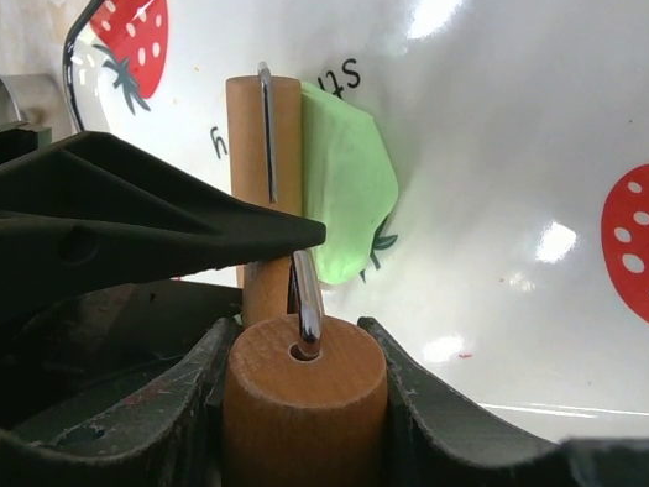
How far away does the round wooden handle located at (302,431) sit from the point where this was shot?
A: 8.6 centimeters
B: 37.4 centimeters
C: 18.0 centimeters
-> A
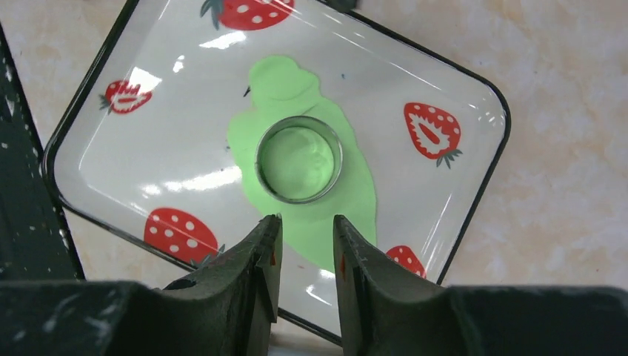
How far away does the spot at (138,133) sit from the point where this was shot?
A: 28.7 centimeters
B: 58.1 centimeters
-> A
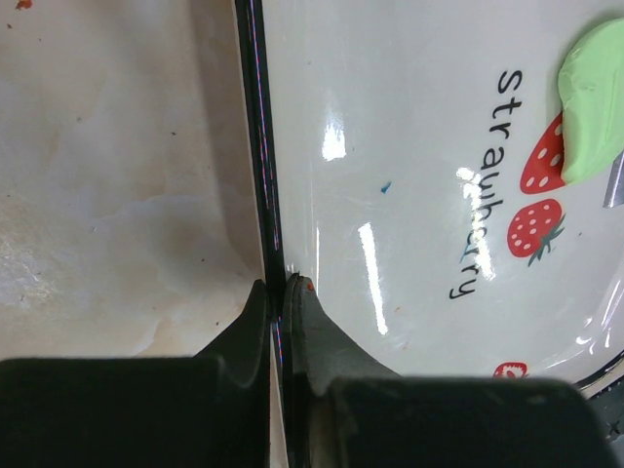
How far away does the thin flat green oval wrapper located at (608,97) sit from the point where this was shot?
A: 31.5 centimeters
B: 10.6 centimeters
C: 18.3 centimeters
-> C
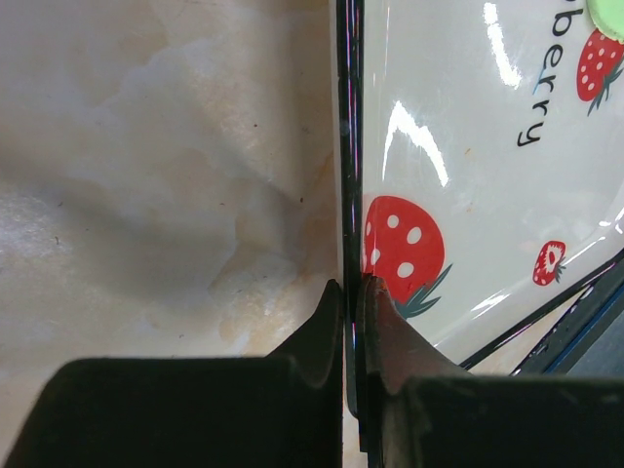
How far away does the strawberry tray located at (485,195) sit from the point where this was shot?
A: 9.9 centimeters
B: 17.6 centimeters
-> B
